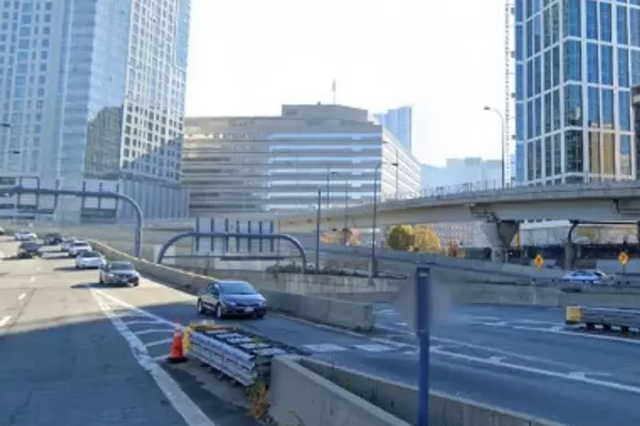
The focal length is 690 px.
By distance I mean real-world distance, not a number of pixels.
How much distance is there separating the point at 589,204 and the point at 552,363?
41942 millimetres

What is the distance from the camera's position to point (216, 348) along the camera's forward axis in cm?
1275

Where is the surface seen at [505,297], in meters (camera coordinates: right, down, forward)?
(9.69, 4.44, 38.30)

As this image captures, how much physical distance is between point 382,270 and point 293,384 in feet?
196

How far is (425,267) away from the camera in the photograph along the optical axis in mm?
6708

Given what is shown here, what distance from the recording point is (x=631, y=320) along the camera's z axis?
23180 mm

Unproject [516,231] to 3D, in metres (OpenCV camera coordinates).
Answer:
(18.16, 1.60, 67.27)

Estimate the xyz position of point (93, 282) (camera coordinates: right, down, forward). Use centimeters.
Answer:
(-1456, 448, 4346)

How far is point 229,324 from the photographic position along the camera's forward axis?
22847 mm

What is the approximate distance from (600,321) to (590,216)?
111 ft

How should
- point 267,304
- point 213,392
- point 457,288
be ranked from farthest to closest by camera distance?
point 267,304 → point 213,392 → point 457,288

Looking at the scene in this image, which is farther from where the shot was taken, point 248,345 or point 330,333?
point 330,333

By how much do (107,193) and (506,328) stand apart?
44.7m

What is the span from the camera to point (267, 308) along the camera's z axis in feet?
90.2

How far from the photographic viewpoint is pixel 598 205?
5526 centimetres

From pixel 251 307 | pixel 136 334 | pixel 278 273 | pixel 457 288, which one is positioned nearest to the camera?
pixel 457 288

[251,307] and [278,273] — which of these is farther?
[278,273]

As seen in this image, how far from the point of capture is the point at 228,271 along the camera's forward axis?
5575 cm

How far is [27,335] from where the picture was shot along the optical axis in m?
18.8

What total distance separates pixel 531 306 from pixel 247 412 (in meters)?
29.1

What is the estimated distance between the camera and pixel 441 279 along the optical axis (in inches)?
267

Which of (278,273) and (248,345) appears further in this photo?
(278,273)

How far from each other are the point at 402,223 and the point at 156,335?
192 ft
